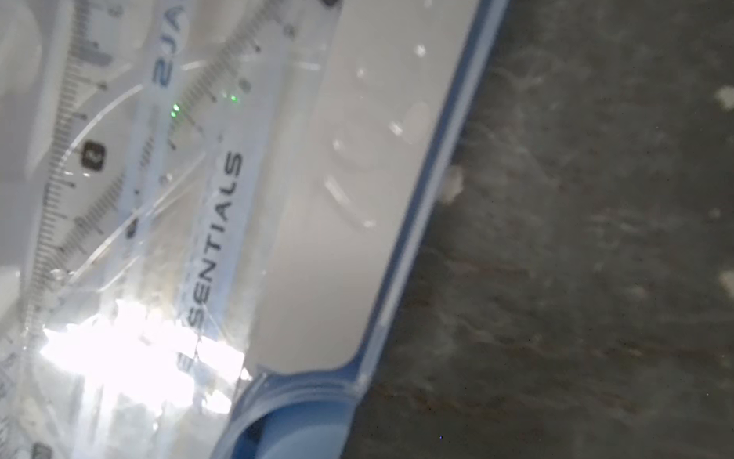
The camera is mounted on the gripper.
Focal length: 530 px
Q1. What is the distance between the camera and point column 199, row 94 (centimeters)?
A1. 8.2

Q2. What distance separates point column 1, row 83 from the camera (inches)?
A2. 3.4

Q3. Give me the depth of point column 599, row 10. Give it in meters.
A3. 0.097

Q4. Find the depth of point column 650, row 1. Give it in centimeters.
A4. 9.6

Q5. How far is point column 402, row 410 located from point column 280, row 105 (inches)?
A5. 2.3

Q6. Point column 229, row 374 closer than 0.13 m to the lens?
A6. yep

